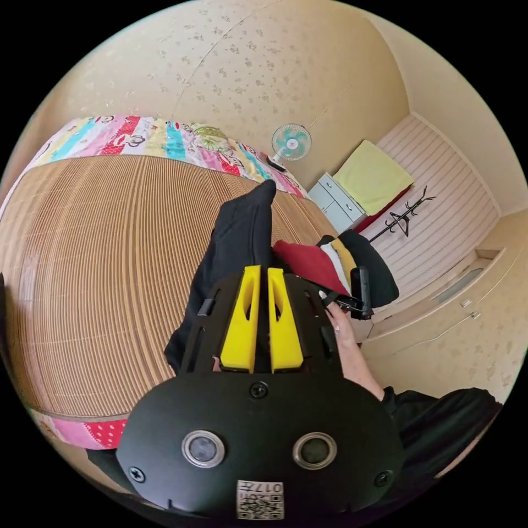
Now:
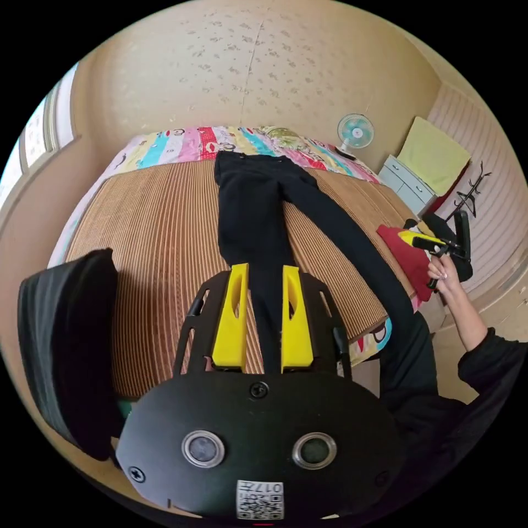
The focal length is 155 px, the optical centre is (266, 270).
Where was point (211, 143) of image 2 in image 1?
[124, 135]
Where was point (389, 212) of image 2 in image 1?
[303, 226]
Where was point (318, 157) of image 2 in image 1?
[238, 162]
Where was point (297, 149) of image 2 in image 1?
[217, 151]
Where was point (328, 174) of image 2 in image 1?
[238, 180]
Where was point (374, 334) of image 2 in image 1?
hidden
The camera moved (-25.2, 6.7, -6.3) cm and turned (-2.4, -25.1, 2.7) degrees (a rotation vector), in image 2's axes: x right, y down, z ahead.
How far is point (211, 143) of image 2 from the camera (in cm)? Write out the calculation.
Match in image 1: (124, 135)
Lens distortion: too large to triangulate
Estimated depth ~ 82.4 cm
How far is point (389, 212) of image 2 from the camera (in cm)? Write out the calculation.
Match in image 1: (303, 226)
Lens distortion: too large to triangulate
Estimated depth ~ 84.9 cm
